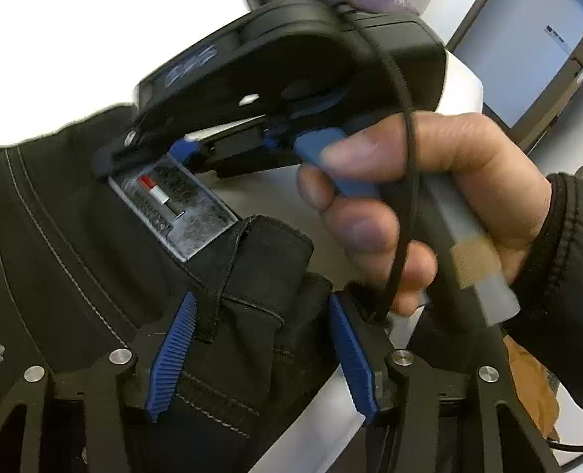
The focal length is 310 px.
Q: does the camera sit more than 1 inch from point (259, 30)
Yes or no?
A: yes
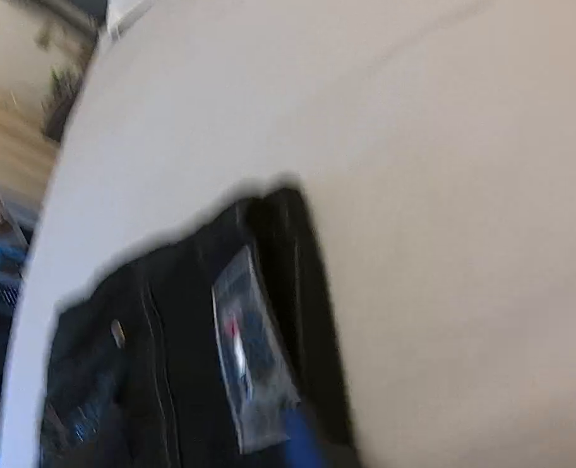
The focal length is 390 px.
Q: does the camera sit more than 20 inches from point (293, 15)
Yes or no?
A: no
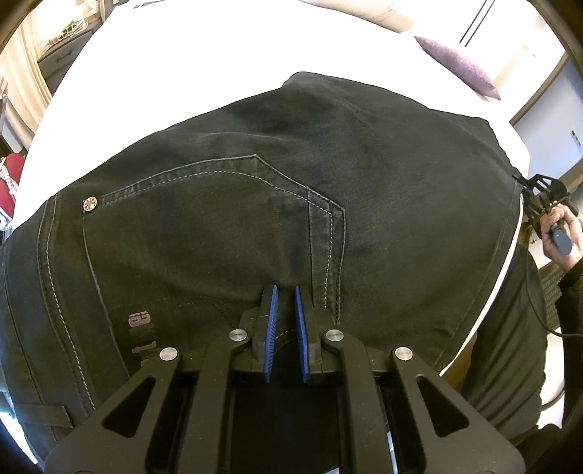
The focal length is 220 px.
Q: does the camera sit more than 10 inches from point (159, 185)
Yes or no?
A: no
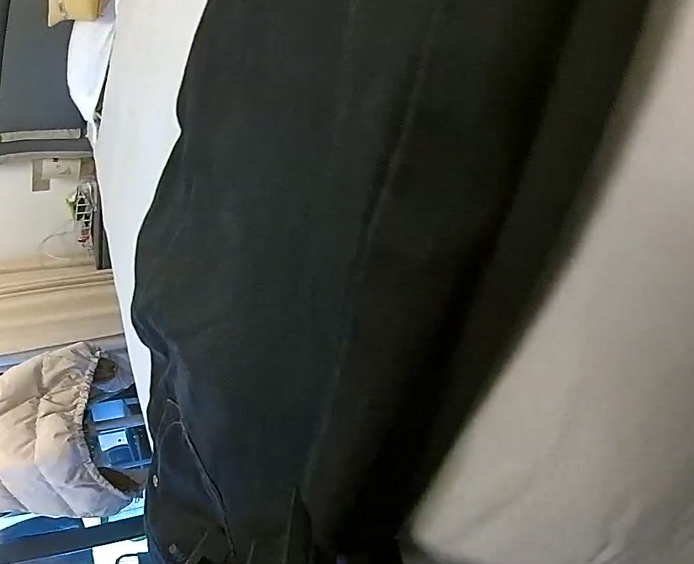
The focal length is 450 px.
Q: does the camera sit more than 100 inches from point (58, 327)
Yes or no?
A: no
